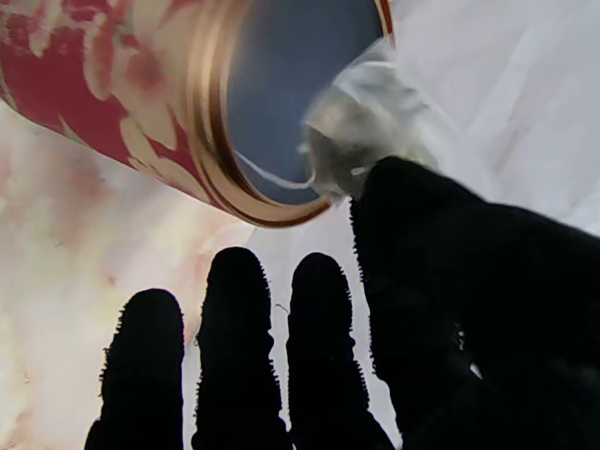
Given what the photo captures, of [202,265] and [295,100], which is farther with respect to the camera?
[202,265]

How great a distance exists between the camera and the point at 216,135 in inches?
5.07

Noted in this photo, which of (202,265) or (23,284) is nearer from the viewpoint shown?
(23,284)

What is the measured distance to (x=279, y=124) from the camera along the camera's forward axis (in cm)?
14.4

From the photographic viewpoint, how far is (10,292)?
10.81 inches

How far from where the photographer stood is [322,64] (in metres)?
0.15

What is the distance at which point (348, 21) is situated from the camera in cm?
15.6

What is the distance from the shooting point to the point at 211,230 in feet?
1.25

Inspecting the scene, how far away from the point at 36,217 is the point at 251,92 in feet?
0.67

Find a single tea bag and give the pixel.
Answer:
[366,125]

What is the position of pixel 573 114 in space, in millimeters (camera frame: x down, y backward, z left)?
(-79, -313, -196)

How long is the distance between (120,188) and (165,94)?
199 millimetres

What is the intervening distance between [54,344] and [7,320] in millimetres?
38

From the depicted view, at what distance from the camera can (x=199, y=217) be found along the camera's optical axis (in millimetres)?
368

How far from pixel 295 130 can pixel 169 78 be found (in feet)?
0.14

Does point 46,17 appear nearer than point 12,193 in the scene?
Yes

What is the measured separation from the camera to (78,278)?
1.004ft

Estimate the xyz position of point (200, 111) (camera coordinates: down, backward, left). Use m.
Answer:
(-0.031, -0.125, 0.027)
